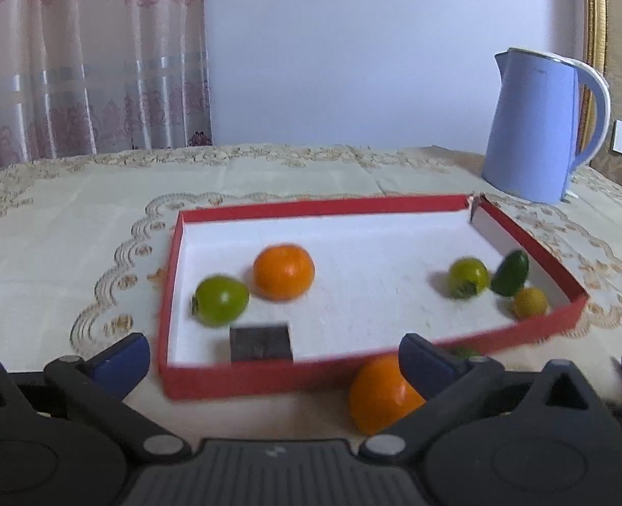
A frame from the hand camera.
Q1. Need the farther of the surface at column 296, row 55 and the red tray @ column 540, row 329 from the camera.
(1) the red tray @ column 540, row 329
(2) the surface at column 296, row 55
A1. 2

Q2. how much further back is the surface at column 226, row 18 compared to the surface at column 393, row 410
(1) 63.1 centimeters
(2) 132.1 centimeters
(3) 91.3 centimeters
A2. 3

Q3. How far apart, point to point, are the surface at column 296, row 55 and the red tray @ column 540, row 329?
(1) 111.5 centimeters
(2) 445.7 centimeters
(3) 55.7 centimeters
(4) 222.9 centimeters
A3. 1

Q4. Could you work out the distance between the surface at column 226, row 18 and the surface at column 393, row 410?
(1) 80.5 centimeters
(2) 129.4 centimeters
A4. 2

